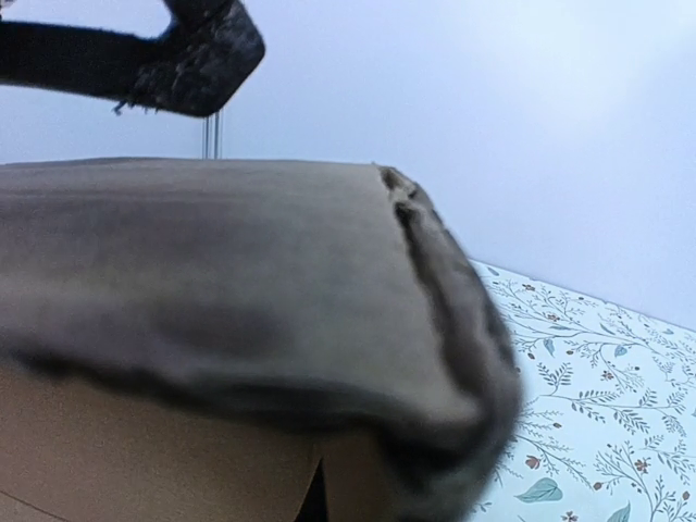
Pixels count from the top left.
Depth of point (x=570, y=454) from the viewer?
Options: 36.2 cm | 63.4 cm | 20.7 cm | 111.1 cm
20.7 cm
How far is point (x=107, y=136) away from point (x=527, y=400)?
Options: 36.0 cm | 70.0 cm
70.0 cm
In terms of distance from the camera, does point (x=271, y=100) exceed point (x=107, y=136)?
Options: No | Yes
Yes
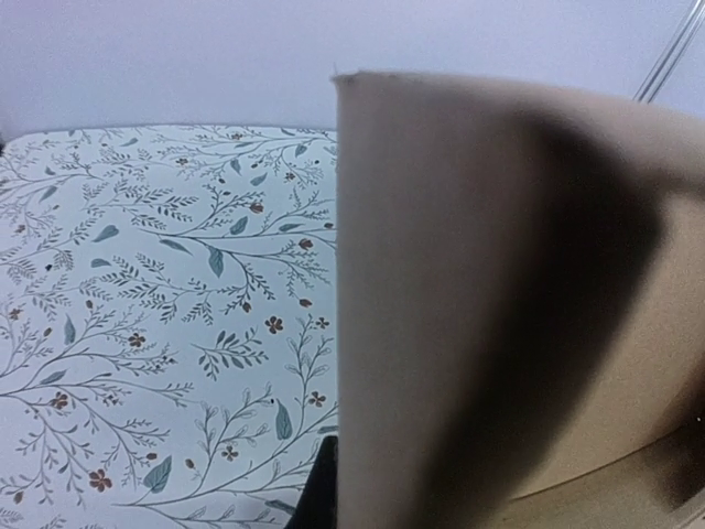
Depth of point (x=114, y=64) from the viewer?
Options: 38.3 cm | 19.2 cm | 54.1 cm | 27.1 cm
38.3 cm
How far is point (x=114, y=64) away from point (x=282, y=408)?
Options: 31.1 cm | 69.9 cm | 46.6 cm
46.6 cm
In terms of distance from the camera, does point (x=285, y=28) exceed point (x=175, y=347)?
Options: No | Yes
Yes
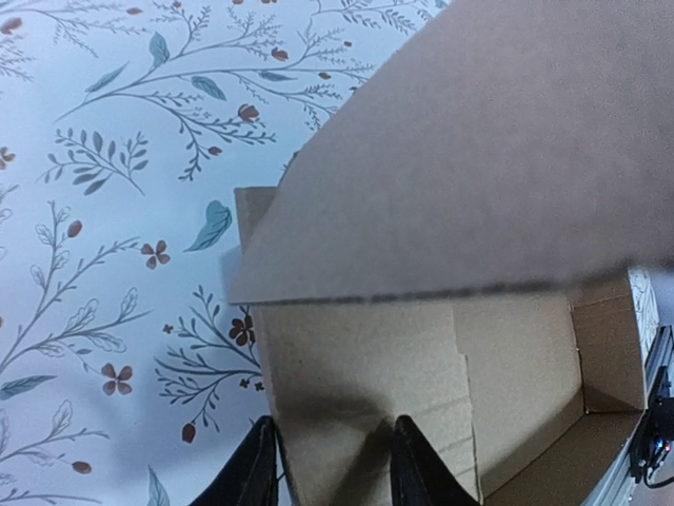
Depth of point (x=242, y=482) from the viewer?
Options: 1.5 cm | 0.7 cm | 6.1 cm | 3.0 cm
6.1 cm
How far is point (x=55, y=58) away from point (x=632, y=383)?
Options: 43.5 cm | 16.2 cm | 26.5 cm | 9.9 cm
43.5 cm
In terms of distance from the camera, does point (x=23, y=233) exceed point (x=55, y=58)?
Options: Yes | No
No
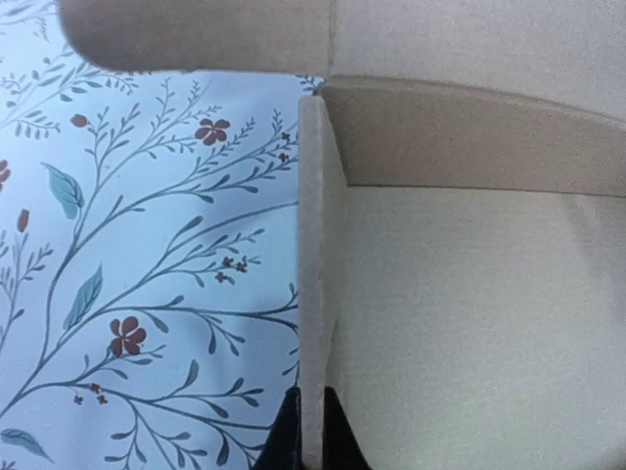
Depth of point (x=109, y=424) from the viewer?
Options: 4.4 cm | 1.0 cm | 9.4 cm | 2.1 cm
9.4 cm
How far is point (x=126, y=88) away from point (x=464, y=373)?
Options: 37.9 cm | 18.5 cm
18.5 cm
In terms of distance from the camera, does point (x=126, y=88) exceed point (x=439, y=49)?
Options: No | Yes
Yes
